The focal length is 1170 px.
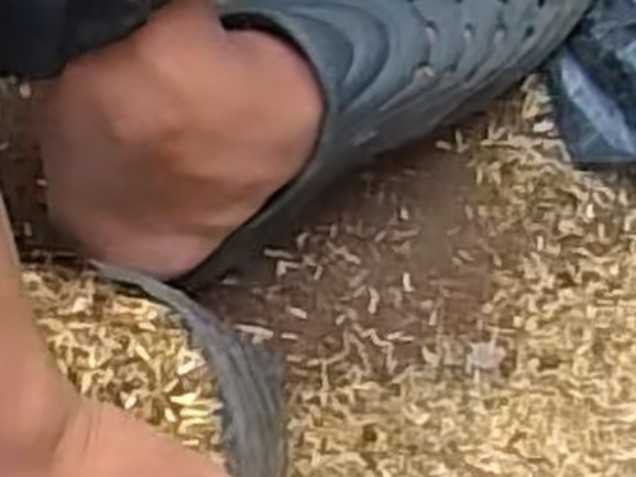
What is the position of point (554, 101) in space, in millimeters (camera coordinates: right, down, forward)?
(115, -67, 557)

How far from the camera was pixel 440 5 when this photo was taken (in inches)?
19.96

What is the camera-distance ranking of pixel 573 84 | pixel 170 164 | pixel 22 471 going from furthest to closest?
pixel 573 84
pixel 170 164
pixel 22 471

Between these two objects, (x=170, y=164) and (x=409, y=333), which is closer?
(x=170, y=164)

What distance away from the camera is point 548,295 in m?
0.544

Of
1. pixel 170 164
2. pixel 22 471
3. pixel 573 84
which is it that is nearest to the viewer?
pixel 22 471

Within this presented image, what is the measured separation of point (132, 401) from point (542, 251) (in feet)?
0.773

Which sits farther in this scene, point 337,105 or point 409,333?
point 409,333

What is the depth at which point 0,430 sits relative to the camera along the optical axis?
1.108ft

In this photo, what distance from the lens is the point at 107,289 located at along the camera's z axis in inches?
15.79

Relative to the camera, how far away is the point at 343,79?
1.556 ft

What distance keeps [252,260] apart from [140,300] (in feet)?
0.559

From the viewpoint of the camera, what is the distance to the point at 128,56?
0.440 metres

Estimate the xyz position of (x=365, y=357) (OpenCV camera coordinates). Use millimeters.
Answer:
(23, 57, 555)

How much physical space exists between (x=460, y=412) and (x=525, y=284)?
68 mm

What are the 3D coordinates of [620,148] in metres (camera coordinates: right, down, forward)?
(0.142, -0.043, 0.538)

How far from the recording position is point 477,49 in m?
0.505

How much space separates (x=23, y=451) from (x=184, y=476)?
0.049m

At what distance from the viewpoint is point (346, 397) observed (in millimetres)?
552

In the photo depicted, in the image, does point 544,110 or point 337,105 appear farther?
point 544,110

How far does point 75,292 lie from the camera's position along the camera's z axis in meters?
0.401

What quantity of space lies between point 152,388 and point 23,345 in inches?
2.28

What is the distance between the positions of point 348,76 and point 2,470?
21.1 cm
